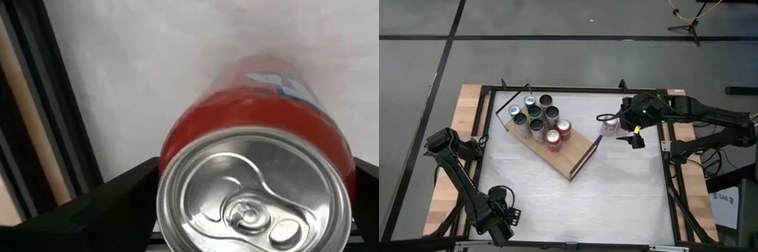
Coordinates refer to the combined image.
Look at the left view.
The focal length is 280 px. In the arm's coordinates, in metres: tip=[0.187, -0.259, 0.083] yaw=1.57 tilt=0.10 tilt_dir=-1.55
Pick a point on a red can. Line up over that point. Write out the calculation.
Red can: at (255, 187)
Spot straight below the gripper: (251, 168)
Offset right in the image ≈ 0.001 m
Offset up in the image ≈ 0.012 m (as if seen from straight overhead; perspective puts the point's pixel below the landing spot)
Image right, in the arm's axes = (cos(yaw), sin(yaw)) = (cos(1.57), sin(1.57)) = (0.001, 1.000)
Image up, in the arm's axes = (-sin(yaw), cos(yaw)) = (-1.000, 0.001)
Move = offset right * image right + offset up * image up = 0.001 * (0.001, 1.000) + 0.012 * (-1.000, 0.001) = (-0.012, 0.001) m
New position = tip + move = (0.187, -0.259) + (-0.012, 0.001) = (0.175, -0.258) m
Distance to move = sqrt((-0.012)^2 + 0.001^2) = 0.012 m
Lined up to begin with (within 0.02 m)? 0.012 < 0.02, so yes
